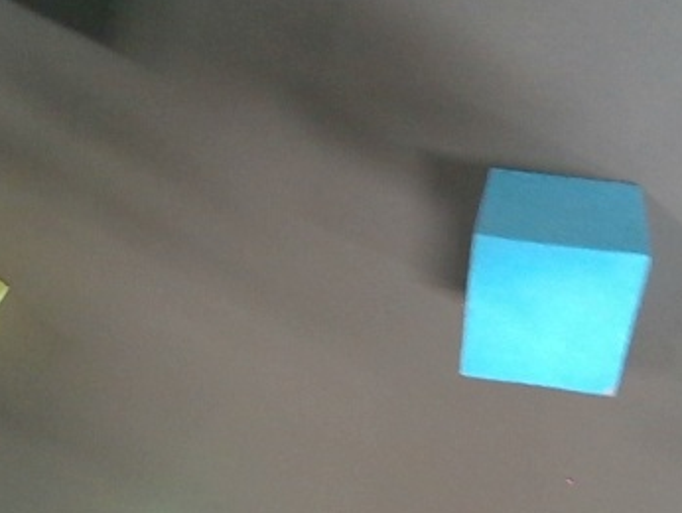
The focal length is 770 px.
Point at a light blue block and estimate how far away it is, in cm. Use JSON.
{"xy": [560, 251], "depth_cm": 25.5}
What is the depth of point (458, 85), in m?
0.285
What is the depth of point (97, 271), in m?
0.362
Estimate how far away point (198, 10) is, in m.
0.283
